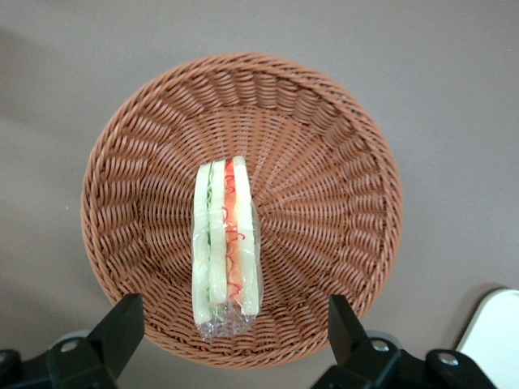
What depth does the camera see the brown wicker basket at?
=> ~13 inches
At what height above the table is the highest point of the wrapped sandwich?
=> ~5 inches
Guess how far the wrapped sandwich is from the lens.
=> ~9 inches
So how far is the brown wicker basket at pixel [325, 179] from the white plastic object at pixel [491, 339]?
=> ~11 inches
